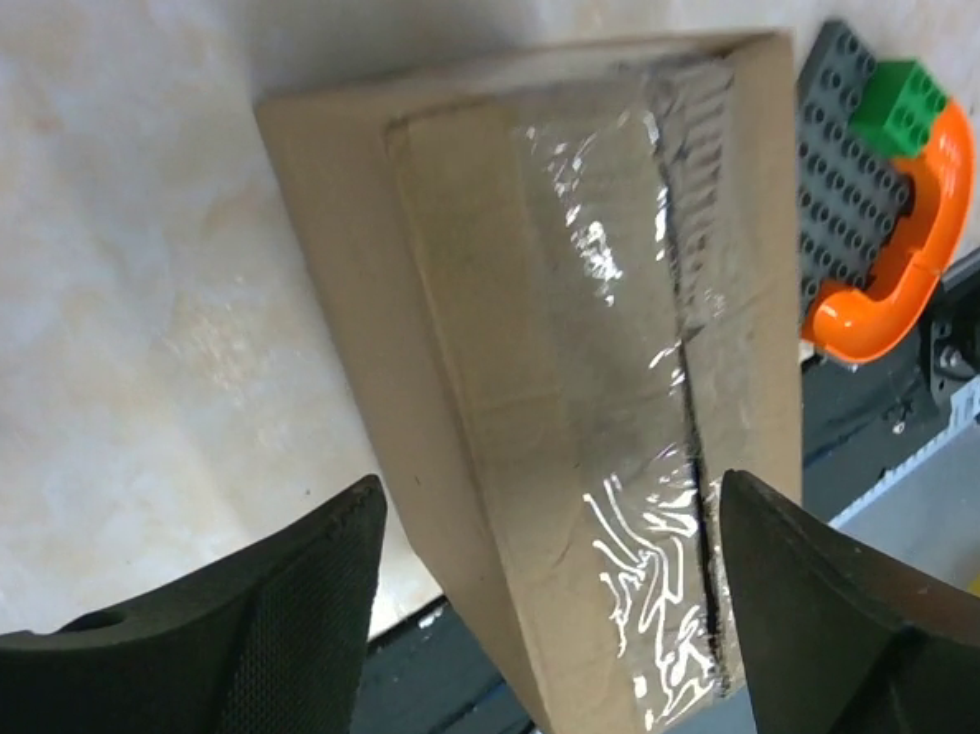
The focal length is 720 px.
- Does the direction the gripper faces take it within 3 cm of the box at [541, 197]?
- no
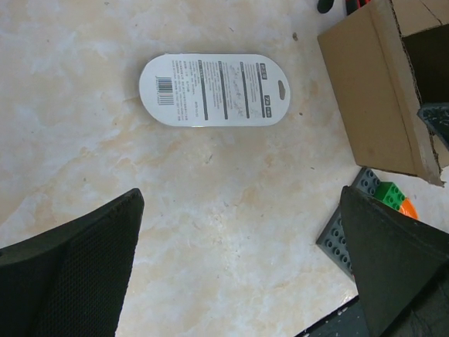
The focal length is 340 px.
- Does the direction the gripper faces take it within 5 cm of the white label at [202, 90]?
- no
